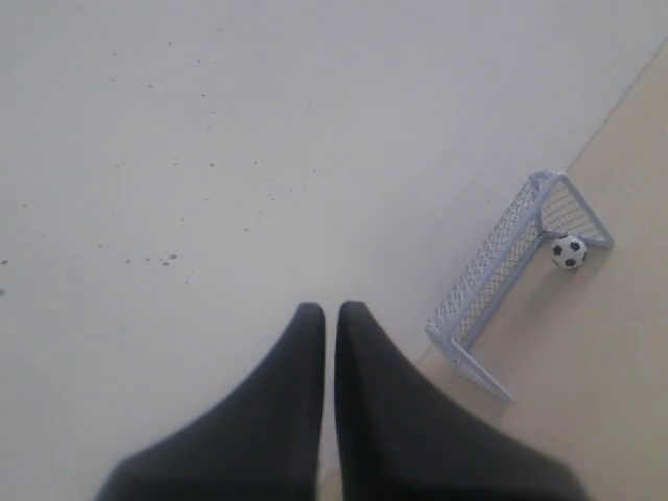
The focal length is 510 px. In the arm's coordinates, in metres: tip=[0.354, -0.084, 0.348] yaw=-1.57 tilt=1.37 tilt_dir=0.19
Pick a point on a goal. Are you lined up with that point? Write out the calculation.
Goal: pixel (462, 313)
Where the gripper would land if it went straight down: below the picture
Error right in the picture ≈ -0.078 m
Error up in the picture ≈ 0.250 m
Picture right, in the arm's axes = (cos(yaw), sin(yaw)) = (cos(-1.57), sin(-1.57)) = (0.001, -1.000)
Picture up, in the arm's axes = (-sin(yaw), cos(yaw)) = (1.000, 0.001)
Move = error right × picture right + error up × picture up = -0.078 × (0.001, -1.000) + 0.250 × (1.000, 0.001) = (0.250, 0.078) m
Target = tip + move = (0.354, -0.084) + (0.250, 0.078) = (0.604, -0.006) m
Distance to move = √(0.250² + 0.078²) = 0.262 m
Lined up (within 0.02 m)? 0.262 ≥ 0.02, so no
